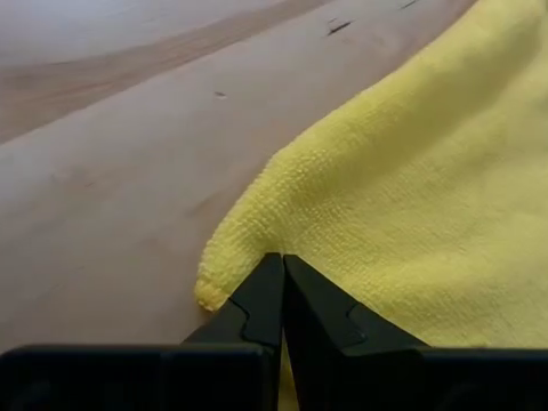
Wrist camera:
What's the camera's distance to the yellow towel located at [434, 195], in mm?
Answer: Roughly 140 mm
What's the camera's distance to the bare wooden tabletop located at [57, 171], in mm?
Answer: Roughly 100 mm
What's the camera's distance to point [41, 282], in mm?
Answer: Roughly 91 mm
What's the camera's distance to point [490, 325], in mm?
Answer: Roughly 127 mm
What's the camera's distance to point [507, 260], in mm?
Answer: Roughly 138 mm
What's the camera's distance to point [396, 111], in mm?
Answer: Roughly 137 mm
